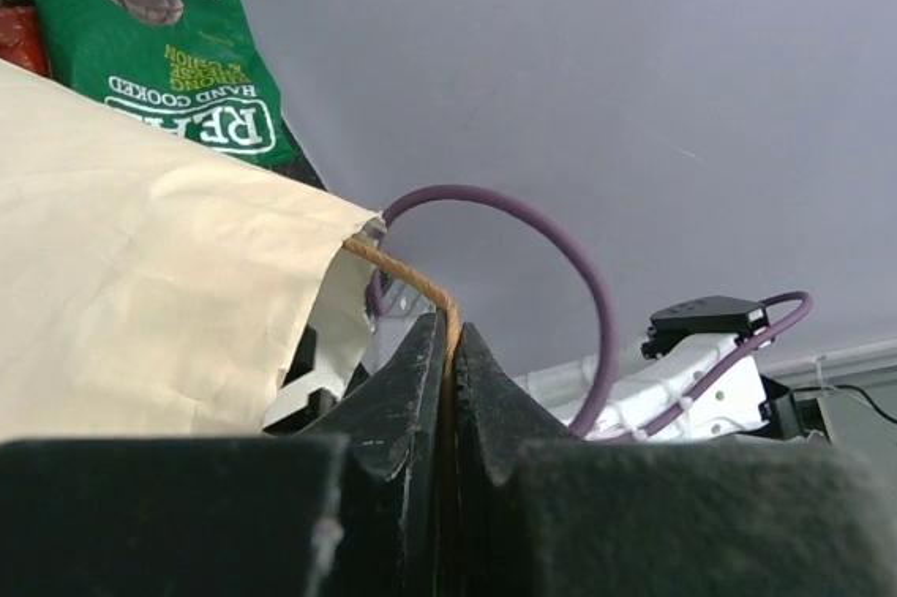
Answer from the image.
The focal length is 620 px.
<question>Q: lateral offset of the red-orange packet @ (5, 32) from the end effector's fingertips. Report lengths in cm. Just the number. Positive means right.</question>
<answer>-31.3</answer>
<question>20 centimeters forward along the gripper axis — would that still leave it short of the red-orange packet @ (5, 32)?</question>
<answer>Yes.</answer>
